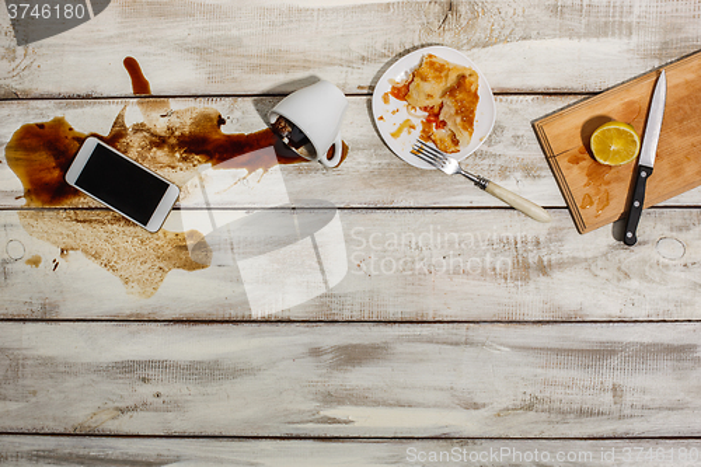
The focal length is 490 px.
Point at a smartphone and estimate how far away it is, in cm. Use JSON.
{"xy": [122, 184], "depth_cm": 64.2}
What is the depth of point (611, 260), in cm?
65.1
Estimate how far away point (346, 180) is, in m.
0.65
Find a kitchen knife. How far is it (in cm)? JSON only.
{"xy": [647, 157], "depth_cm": 62.8}
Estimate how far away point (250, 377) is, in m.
0.66
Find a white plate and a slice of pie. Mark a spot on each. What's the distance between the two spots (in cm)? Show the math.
White plate: pixel (401, 112), depth ≈ 62.8 cm
Slice of pie: pixel (443, 101), depth ≈ 62.3 cm
Gap in the image plane ≈ 5.4 cm
Depth gap = 62.8 − 62.3 = 0.5 cm
Total distance = √(gap in the image plane² + depth gap²) = √(5.4² + 0.5²) = 5.4 cm
